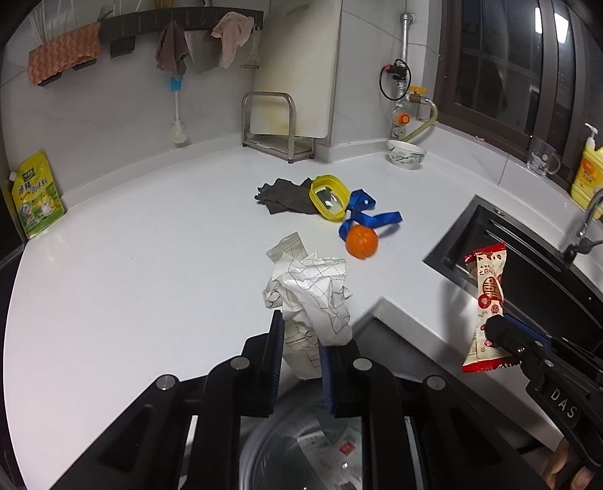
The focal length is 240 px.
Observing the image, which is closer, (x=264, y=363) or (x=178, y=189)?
(x=264, y=363)

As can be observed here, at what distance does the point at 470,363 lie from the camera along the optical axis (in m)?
0.119

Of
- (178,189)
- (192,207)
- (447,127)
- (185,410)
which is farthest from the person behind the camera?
(447,127)

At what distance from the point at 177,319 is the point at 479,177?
78.3cm

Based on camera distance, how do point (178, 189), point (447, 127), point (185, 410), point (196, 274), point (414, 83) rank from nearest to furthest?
point (185, 410) < point (196, 274) < point (178, 189) < point (414, 83) < point (447, 127)

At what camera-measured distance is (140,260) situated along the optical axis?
266mm

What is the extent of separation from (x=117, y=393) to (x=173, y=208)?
31.3 cm

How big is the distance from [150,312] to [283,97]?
48.8cm

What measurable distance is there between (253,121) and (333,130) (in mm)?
228

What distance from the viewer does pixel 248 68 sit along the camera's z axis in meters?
0.513

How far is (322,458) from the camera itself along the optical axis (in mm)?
241

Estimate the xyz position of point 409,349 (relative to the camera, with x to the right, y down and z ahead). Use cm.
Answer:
(13.9, 13.2, 26.8)

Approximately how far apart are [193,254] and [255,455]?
0.241m

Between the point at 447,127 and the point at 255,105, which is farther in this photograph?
the point at 447,127

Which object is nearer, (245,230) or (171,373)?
(171,373)

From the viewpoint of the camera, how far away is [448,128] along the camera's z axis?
623 millimetres

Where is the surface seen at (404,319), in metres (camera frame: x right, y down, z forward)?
(0.110, 0.079, 0.235)

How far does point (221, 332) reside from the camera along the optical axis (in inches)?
7.92

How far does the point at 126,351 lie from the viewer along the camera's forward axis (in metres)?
0.167

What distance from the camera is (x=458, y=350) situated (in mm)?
190

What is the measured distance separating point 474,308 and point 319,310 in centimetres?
25.1

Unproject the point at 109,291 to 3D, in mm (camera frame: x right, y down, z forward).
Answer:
(-229, 52, 219)

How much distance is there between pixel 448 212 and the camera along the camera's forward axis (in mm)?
427
